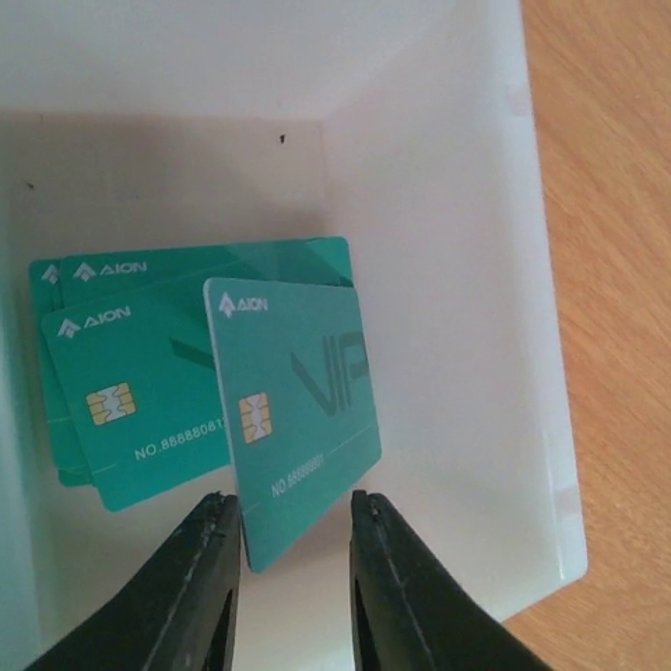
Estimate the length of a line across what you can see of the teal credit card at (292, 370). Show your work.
Physical span: about 5.4 cm
Edge pixels: (278, 282), (317, 519)
Span in the image = sqrt((317 - 278)^2 + (519 - 282)^2) = 240 px
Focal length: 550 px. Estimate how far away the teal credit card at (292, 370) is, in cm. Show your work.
Depth = focal length * physical span / span in the image = 550 * 5.4 / 240 = 12.4 cm
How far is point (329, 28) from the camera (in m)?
0.125
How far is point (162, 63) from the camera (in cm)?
13.2
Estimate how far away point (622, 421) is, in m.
0.244
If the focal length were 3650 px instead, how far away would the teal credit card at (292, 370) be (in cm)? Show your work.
Depth = focal length * physical span / span in the image = 3650 * 5.4 / 240 = 82.1 cm
